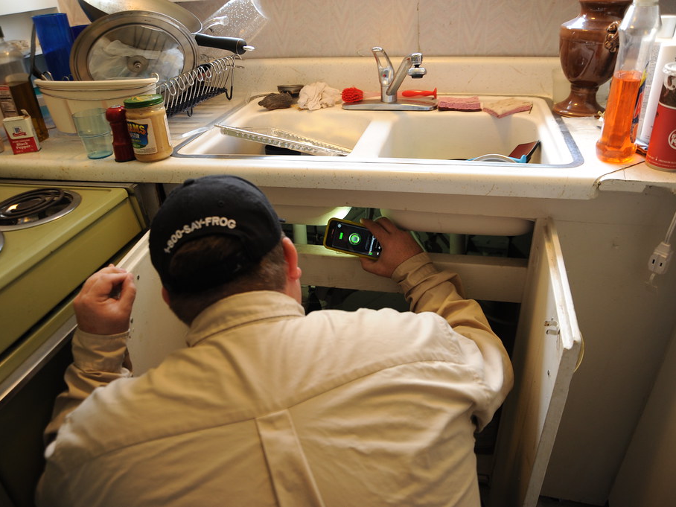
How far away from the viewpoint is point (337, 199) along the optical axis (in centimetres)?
99

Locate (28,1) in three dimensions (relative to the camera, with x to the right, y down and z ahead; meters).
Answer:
(-0.91, -0.74, 1.37)

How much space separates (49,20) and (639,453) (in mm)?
1813

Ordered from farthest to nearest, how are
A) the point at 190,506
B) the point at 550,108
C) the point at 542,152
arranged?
the point at 550,108
the point at 542,152
the point at 190,506

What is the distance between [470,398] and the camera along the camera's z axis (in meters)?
0.60

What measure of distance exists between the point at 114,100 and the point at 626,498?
1535 millimetres

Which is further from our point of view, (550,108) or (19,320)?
(550,108)

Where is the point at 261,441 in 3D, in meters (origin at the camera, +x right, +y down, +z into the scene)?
(-0.08, 0.20, 0.50)

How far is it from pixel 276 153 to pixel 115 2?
0.56m

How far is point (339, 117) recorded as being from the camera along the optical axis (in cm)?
135

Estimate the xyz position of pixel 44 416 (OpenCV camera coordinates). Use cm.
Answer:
(-50, 28, 79)

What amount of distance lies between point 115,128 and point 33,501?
0.72 m

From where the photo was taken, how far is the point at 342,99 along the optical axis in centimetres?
138

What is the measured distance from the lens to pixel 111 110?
0.98m

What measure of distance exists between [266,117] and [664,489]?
4.23 feet

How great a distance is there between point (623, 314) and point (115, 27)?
1.32 m

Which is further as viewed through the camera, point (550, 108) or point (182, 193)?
point (550, 108)

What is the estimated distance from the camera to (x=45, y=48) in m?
1.25

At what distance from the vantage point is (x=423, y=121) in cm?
130

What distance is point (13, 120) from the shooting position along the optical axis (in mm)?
1044

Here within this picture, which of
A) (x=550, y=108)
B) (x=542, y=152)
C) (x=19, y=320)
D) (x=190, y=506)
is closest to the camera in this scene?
(x=190, y=506)

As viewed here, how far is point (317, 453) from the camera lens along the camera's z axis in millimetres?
512

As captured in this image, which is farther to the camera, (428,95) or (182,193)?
(428,95)
